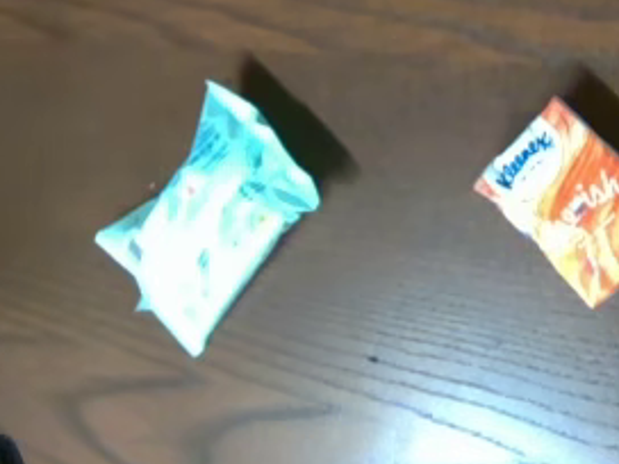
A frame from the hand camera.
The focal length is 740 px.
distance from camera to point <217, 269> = 37.8 centimetres
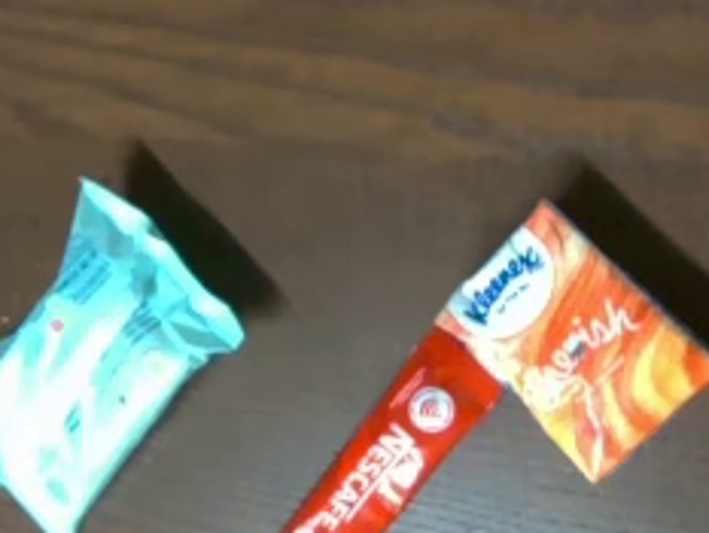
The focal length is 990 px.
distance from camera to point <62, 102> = 40.0 centimetres
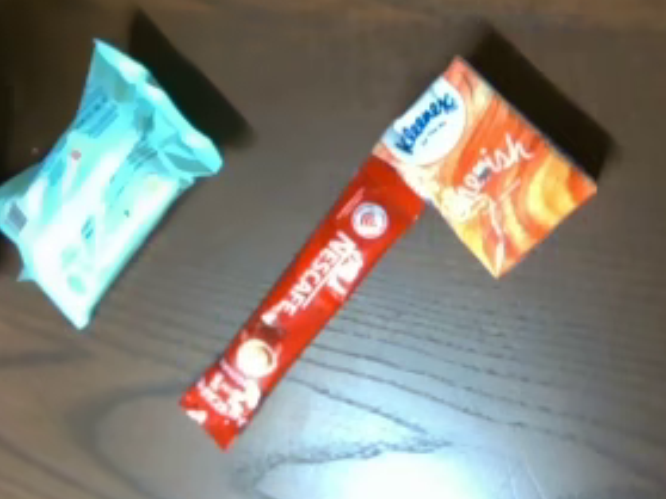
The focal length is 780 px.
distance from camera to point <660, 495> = 32.6 centimetres
